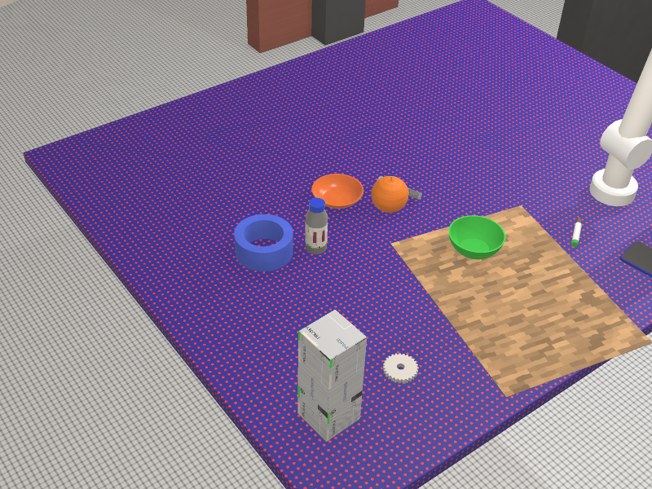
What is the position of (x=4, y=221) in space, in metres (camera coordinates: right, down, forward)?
(-1.070, -0.077, 2.943)

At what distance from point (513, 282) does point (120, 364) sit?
1.280 m

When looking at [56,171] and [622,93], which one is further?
[622,93]

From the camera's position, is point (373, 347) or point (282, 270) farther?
point (282, 270)

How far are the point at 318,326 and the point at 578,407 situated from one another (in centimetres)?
136.6

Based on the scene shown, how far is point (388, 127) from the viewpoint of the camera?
6.690ft

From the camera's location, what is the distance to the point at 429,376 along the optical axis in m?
1.491

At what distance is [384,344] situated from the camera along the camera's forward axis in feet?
5.061

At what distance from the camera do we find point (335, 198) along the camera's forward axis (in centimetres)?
183.4

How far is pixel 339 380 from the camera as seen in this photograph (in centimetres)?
130.7

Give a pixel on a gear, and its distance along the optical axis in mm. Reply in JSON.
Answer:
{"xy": [398, 373], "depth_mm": 1483}

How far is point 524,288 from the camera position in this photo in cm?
165.3

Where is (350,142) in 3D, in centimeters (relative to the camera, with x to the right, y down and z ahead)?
(5.4, -23.0, 199.2)

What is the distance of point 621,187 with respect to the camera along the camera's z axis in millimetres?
1832

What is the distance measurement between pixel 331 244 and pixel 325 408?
46.9cm

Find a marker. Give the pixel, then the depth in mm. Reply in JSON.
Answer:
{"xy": [576, 232], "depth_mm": 1759}

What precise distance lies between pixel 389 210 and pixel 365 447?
0.561 meters

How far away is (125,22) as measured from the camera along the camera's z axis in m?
3.976

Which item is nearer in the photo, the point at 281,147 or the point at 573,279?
the point at 573,279
